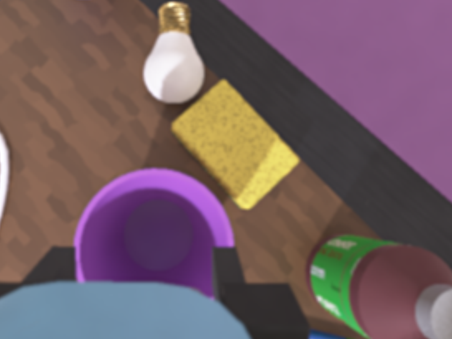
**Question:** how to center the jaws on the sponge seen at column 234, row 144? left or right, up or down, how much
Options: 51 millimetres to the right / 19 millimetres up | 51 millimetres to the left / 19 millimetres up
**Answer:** 51 millimetres to the right / 19 millimetres up

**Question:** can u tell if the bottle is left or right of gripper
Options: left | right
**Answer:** right

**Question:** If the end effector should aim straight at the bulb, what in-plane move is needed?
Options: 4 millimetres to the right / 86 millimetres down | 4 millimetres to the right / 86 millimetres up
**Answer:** 4 millimetres to the right / 86 millimetres up

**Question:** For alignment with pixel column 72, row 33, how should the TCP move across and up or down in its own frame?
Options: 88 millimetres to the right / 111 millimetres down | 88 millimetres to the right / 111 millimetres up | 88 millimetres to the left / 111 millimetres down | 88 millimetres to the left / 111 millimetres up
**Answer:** 88 millimetres to the left / 111 millimetres up

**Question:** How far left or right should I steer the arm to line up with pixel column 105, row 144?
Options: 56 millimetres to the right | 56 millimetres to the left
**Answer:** 56 millimetres to the left

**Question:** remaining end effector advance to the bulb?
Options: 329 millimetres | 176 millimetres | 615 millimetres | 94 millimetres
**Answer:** 176 millimetres

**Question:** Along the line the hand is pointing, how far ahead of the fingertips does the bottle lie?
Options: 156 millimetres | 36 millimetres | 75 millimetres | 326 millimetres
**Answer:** 75 millimetres

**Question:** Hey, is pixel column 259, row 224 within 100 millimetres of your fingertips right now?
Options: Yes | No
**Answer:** No

